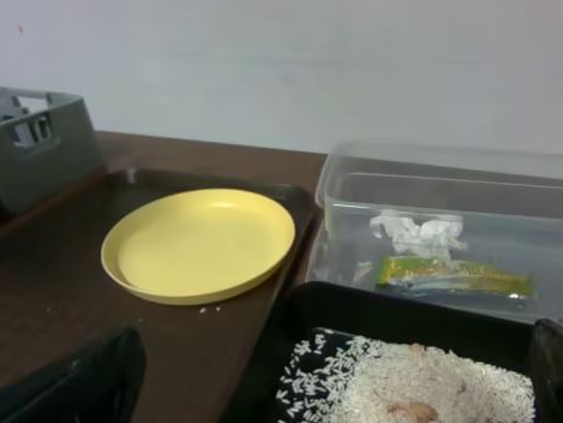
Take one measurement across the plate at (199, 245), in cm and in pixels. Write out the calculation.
True size ≈ 17.9 cm
Edge pixels: (103, 256), (293, 237)
Size in pixels = √((293 - 103)² + (256 - 237)²) = 191 px
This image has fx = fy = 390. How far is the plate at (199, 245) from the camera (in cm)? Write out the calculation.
Depth = focal length · true size / size in pixels = 390 · 17.9 / 191 = 36.5 cm
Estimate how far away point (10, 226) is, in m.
0.430
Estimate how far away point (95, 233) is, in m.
0.419
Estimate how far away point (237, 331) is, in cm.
30.7
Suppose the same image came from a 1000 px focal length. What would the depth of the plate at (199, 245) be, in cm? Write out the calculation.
Depth = focal length · true size / size in pixels = 1000 · 17.9 / 191 = 93.7 cm
